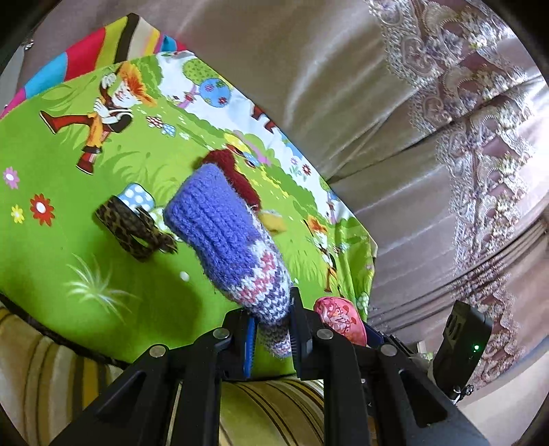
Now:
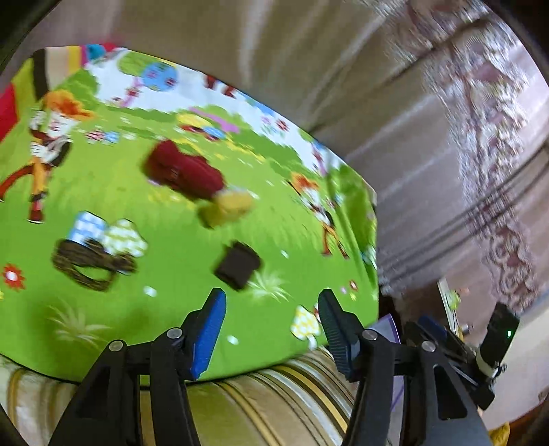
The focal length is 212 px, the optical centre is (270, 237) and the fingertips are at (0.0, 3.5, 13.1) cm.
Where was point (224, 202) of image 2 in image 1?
[263, 218]
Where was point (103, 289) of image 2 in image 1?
[140, 258]
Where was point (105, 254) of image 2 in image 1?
[154, 228]
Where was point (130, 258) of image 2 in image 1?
[173, 239]
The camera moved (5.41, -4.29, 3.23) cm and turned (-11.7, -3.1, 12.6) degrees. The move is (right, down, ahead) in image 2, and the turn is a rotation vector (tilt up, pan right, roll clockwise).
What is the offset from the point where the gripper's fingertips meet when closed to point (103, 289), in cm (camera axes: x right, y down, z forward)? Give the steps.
Match in image 1: (140, 258)
Lens distortion: too large to triangulate
Depth by eye ≈ 16.4 cm
Right of the camera ≈ -17.2 cm
Down from the camera ≈ 5.3 cm
From the fingertips = (right, down, depth) - fingertips = (-17.2, 5.3, 16.4) - (0.0, 3.5, 13.1) = (-17.2, 1.8, 3.3) cm
Between the fingers? no
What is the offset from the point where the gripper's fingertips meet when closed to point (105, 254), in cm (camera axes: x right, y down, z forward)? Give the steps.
Match in image 1: (154, 228)
Lens distortion: too large to triangulate
Depth by eye ≈ 18.0 cm
Right of the camera ≈ -18.1 cm
Down from the camera ≈ 1.9 cm
From the fingertips = (right, down, depth) - fingertips = (-18.1, 1.9, 18.0) - (0.0, 3.5, 13.1) = (-18.1, -1.6, 4.9) cm
Between the fingers? no
